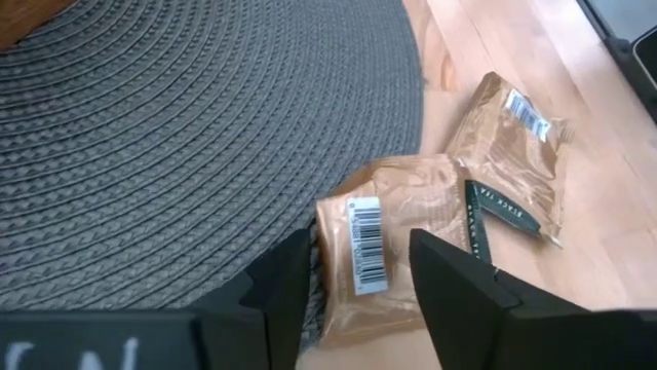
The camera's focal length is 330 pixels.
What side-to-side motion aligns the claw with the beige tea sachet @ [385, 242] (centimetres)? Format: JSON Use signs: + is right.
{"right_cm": 0.8}
